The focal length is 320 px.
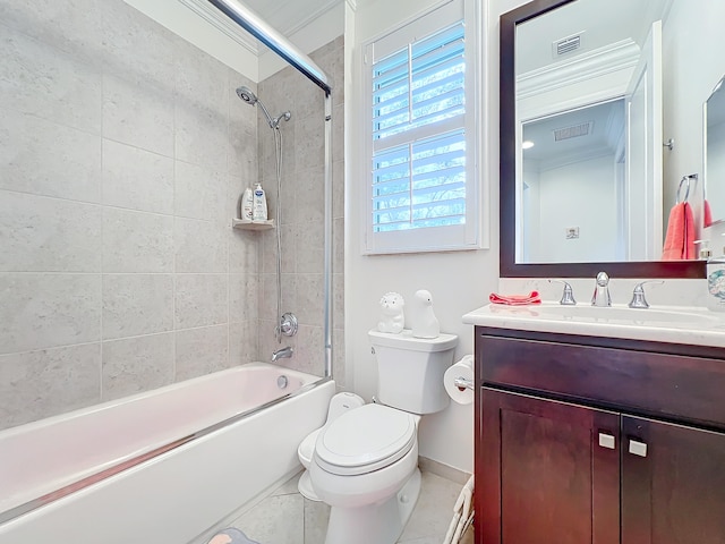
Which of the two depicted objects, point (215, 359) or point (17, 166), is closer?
point (17, 166)

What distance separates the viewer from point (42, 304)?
1.29 m

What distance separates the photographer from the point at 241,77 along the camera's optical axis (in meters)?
2.05

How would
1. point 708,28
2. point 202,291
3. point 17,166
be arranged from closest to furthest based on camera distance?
point 708,28, point 17,166, point 202,291

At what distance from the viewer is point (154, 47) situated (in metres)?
1.63

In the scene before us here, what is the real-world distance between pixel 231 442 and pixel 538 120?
1.80 m

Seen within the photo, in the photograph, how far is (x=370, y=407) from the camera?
1360 millimetres

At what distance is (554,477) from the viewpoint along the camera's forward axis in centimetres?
84

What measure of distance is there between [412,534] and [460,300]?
0.94 metres

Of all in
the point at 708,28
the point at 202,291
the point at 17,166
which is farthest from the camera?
the point at 202,291

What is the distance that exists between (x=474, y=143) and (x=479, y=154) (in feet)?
0.20

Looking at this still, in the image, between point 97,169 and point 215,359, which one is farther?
point 215,359

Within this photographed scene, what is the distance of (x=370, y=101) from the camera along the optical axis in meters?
1.71

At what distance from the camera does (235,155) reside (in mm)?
2016

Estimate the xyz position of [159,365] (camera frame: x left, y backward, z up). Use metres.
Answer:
(1.06, -1.65, -0.49)

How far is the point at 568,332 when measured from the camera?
2.67 ft

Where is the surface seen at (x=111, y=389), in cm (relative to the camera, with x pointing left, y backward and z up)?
(118, -148, -55)

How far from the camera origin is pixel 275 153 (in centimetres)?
206

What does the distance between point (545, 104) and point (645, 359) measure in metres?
1.06

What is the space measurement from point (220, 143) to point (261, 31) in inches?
31.9

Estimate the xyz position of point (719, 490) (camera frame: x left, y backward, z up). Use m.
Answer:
(-0.76, -0.67, -0.46)

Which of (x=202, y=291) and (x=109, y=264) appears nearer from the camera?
(x=109, y=264)

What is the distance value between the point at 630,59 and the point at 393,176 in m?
0.99
